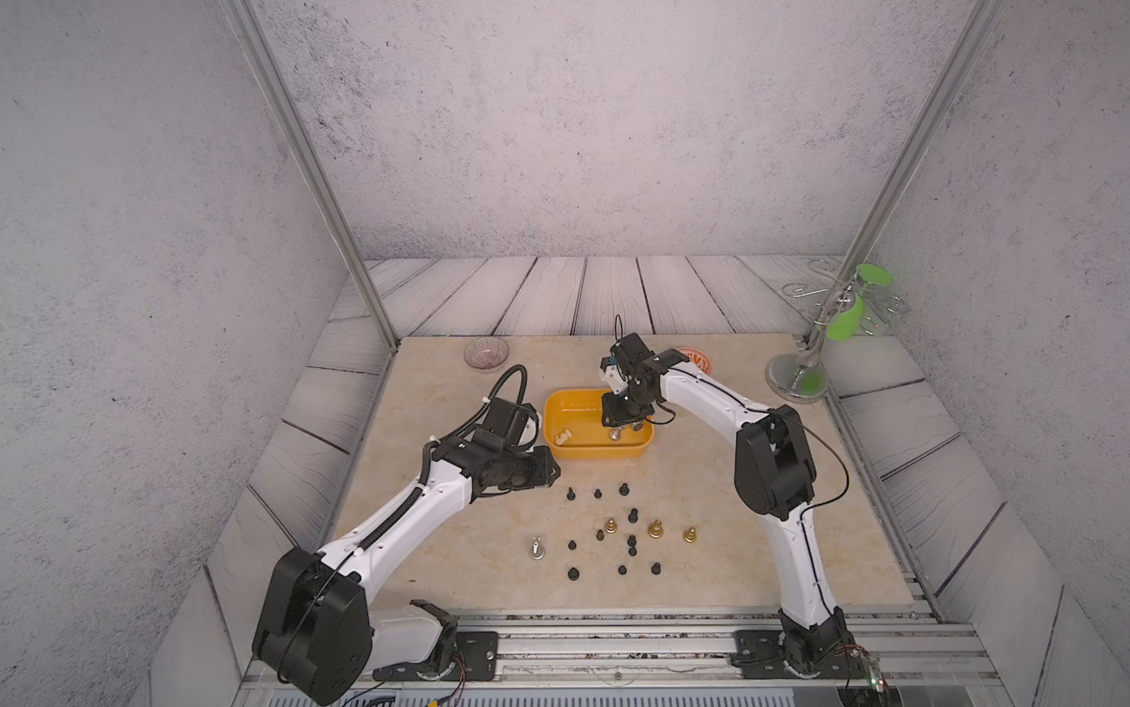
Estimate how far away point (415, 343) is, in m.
1.251
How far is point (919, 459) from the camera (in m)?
0.892
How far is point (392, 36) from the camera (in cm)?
74.9
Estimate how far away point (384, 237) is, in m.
1.033
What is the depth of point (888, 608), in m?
0.815
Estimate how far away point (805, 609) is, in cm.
63.0
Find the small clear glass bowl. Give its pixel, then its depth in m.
(485, 354), 1.183 m
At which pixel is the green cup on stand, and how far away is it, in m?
(843, 327), 1.018 m
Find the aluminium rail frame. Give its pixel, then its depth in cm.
(901, 657), 75.8 cm
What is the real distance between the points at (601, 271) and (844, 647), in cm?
89.1
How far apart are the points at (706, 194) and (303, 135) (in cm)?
81.0
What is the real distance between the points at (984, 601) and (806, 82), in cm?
95.2
